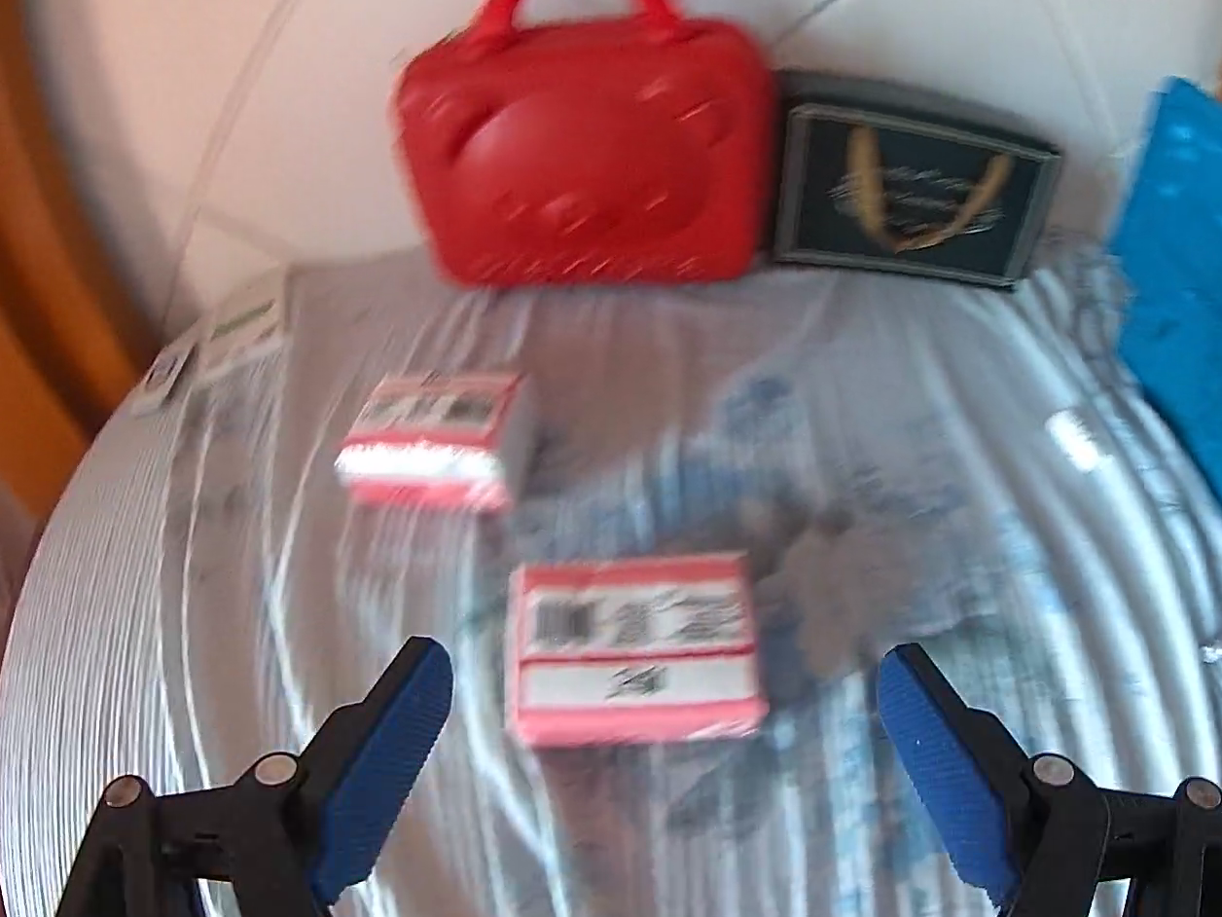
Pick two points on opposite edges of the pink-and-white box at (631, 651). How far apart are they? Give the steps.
Physical size ≈ 11.9 cm
Edge pixels: (507, 659), (756, 643)
Size in the image = √((756 − 507)² + (659 − 643)²) = 250 px
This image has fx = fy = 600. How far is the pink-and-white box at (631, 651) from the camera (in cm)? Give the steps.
Distance = focal length × physical size ÷ size in the image = 600 × 11.9 ÷ 250 = 28.6 cm
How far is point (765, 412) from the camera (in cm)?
43.4
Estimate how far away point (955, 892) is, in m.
0.230
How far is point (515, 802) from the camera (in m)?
0.269
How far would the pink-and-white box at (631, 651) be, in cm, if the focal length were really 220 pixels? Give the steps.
Distance = focal length × physical size ÷ size in the image = 220 × 11.9 ÷ 250 = 10.5 cm
